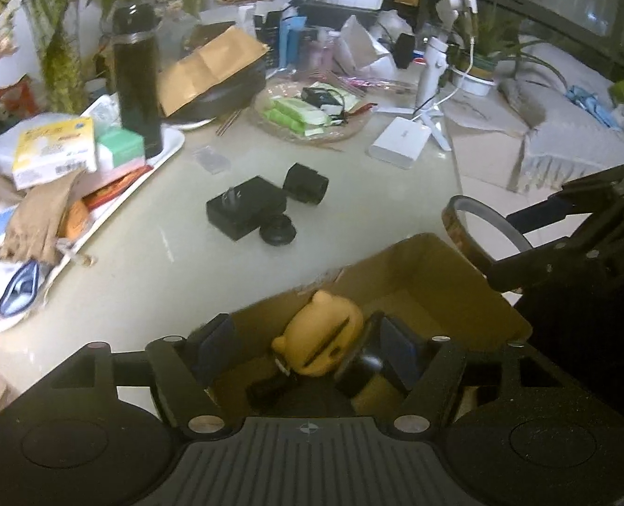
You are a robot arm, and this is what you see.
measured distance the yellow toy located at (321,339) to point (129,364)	7.1 inches.
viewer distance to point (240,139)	21.8 inches.
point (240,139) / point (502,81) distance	71.1 inches.
